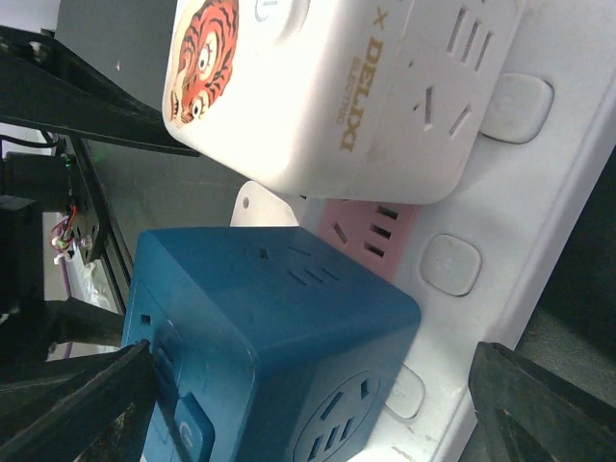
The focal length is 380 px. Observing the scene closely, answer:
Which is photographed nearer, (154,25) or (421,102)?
(421,102)

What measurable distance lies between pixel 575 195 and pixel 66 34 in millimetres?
581

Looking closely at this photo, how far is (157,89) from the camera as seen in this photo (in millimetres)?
290

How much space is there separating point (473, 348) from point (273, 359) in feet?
0.193

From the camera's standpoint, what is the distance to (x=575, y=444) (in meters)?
0.059

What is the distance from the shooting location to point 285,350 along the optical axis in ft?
0.230

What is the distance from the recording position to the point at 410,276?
111 millimetres

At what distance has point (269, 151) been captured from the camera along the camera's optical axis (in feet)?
0.206

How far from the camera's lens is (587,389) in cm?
10.4

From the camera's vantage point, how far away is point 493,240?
9.5 centimetres

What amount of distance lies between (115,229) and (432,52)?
35.5 centimetres

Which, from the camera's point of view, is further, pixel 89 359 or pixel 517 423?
pixel 89 359

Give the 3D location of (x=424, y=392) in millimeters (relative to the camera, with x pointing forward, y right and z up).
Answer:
(107, 35, -46)

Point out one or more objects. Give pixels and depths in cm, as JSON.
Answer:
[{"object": "white tiger cube", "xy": [319, 86], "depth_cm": 5.7}]

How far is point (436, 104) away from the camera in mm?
76

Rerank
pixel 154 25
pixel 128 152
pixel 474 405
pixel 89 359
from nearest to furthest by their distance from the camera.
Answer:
pixel 474 405
pixel 89 359
pixel 154 25
pixel 128 152

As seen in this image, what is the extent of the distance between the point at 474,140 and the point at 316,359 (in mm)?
65

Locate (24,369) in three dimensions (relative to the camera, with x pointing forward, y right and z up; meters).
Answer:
(0.141, -0.106, -0.052)
